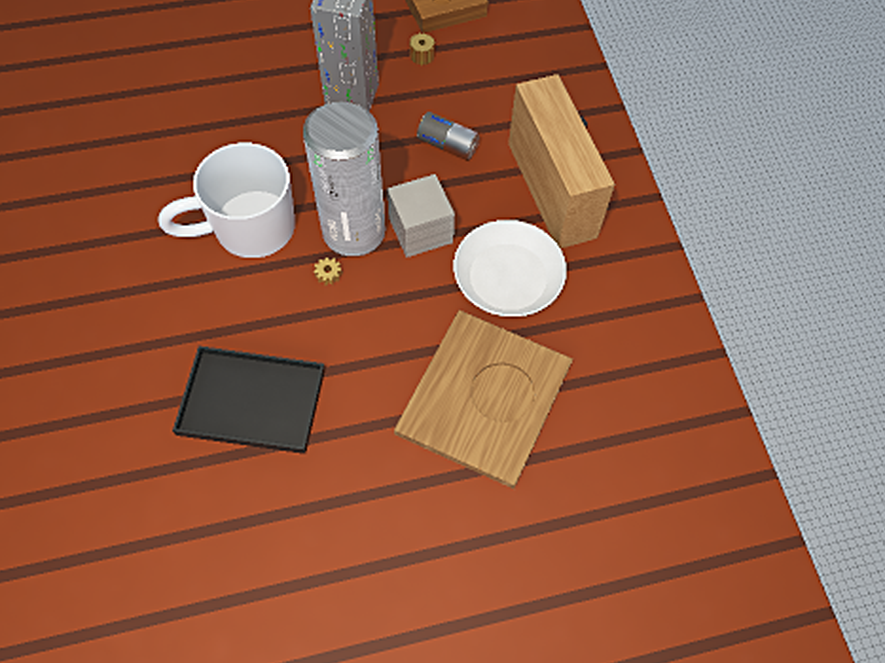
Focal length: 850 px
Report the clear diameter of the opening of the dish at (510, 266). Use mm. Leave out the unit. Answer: 89
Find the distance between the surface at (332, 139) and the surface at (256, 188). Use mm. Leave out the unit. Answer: 158
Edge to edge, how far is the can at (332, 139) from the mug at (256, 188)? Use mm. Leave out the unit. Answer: 21
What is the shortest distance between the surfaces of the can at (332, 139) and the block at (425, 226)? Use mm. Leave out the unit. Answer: 6
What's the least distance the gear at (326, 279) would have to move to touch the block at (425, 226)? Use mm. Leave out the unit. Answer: 55
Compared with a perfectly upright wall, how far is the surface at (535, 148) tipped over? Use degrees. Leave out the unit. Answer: 1
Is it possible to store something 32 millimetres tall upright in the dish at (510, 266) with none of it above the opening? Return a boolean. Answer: false
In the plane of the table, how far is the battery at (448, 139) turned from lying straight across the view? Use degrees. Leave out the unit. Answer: 28
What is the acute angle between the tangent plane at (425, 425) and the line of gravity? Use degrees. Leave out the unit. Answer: 90
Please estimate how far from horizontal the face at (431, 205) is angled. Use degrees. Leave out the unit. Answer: 0
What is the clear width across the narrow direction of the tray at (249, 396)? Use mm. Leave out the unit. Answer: 67
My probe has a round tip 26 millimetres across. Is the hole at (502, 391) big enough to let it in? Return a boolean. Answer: true
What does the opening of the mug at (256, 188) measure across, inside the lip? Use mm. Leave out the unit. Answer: 70
